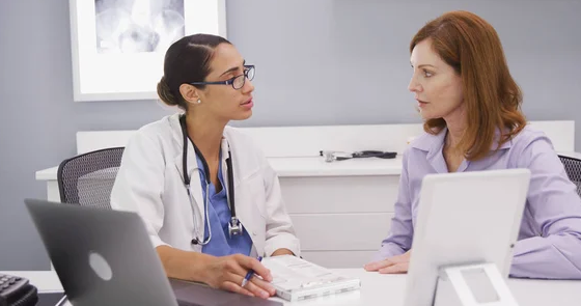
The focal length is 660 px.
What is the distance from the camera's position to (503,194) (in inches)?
36.9

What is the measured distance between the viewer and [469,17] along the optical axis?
154 cm

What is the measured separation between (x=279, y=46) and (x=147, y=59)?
24.9 inches

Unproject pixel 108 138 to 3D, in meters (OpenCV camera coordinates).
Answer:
(-0.87, -0.07, 3.14)

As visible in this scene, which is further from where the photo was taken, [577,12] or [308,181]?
[577,12]

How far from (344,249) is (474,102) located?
1208 mm

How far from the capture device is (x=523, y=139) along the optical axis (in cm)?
153

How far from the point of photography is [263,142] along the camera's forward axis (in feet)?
10.1

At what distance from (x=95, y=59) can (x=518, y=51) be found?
6.57ft

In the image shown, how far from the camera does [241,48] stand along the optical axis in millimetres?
3158

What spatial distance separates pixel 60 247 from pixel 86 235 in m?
0.11

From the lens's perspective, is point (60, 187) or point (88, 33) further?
point (88, 33)

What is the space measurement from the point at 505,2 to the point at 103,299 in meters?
2.55

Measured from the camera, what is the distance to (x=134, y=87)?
315 cm

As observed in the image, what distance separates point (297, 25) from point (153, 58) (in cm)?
71

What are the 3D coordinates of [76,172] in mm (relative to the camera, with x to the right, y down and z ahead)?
(-607, 56, 1861)

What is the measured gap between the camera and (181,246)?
169 centimetres

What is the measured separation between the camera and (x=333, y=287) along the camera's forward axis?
123cm

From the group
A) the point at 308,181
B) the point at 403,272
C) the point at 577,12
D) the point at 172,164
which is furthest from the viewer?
the point at 577,12

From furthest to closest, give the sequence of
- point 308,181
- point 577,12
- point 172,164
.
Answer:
point 577,12 > point 308,181 > point 172,164

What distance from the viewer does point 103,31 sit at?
123 inches

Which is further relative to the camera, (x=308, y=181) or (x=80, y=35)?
(x=80, y=35)

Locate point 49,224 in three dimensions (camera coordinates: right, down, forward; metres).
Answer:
(-0.41, 0.12, 1.11)
